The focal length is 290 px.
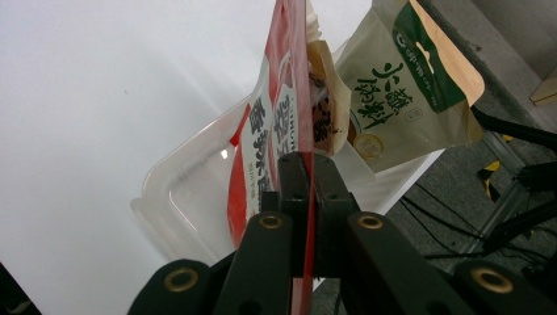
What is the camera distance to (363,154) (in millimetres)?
280

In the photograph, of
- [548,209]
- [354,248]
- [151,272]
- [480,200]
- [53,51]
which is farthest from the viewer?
[480,200]

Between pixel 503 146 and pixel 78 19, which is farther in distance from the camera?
pixel 503 146

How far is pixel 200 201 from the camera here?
0.926 ft

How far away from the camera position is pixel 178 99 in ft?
0.982

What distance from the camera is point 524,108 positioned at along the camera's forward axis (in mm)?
1235

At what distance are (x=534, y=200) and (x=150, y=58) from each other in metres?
1.483

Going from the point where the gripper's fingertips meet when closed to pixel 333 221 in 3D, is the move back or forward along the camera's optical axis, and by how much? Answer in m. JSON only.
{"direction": "back", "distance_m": 0.036}

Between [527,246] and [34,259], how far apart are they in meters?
1.505

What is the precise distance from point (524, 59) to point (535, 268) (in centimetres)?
90.8

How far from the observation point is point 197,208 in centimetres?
28.0

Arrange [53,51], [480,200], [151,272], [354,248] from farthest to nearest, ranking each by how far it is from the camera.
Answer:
[480,200] > [53,51] > [151,272] > [354,248]

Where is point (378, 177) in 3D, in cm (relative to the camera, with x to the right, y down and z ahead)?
(9.9, 2.0, 27.9)

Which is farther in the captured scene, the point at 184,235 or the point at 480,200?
the point at 480,200

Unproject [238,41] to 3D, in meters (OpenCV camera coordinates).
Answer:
(-0.046, -0.134, 0.329)

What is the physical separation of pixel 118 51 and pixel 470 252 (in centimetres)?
125.7

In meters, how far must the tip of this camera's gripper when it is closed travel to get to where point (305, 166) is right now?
0.014

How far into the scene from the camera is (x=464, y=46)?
4.051 feet

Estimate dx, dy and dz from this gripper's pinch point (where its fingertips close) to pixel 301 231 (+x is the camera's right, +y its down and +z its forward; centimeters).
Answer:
(-0.2, 1.5, -3.2)

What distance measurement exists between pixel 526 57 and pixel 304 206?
1729mm

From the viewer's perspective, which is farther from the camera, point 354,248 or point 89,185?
point 89,185

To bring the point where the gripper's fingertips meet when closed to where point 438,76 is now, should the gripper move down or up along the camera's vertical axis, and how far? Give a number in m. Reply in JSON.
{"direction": "up", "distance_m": 0.059}

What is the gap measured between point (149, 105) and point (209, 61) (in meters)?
0.082

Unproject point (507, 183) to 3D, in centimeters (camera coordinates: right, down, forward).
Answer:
(93.9, 10.7, 115.6)

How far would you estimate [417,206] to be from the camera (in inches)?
41.32

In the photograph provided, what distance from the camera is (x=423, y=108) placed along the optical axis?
0.741 ft

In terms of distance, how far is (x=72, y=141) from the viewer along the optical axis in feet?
0.878
